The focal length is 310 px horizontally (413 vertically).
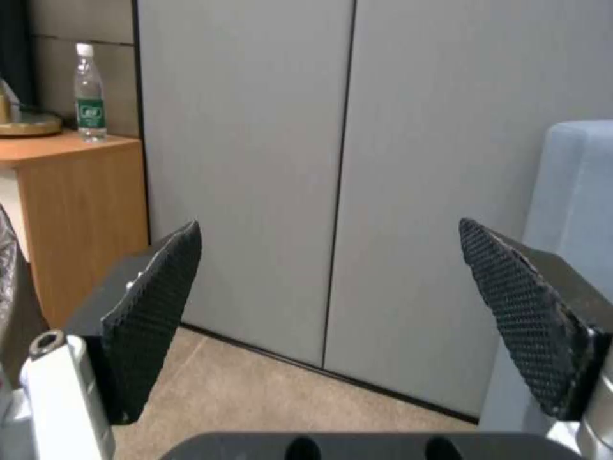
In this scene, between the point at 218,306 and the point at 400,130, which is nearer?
the point at 400,130

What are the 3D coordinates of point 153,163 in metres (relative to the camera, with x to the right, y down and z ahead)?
(-0.425, -0.135, 0.849)

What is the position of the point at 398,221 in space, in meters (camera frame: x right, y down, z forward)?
(0.205, -0.013, 0.706)

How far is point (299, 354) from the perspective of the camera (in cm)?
86.2

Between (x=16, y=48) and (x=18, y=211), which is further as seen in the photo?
(x=16, y=48)

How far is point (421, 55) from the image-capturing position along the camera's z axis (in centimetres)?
61.9

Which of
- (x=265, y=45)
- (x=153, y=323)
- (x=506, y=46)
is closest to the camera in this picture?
(x=153, y=323)

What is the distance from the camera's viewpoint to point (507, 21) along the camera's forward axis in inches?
22.43

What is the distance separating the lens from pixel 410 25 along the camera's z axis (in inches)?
24.12

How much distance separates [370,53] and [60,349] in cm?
67.2

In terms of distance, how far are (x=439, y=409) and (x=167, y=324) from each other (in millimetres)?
847

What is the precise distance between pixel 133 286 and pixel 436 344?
77.8 cm

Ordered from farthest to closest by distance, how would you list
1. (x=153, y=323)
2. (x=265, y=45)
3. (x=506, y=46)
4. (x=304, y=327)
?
1. (x=304, y=327)
2. (x=265, y=45)
3. (x=506, y=46)
4. (x=153, y=323)

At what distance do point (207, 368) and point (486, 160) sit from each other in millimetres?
769

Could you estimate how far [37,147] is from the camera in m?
0.651

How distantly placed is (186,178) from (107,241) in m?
0.221

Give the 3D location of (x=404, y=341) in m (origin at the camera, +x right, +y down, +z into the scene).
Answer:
(0.239, 0.210, 0.767)

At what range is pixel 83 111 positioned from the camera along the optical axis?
0.731 meters

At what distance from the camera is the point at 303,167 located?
29.09 inches

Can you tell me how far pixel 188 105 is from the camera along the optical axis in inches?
30.80

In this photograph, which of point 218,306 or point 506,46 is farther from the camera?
point 218,306

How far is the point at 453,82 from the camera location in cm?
61.5
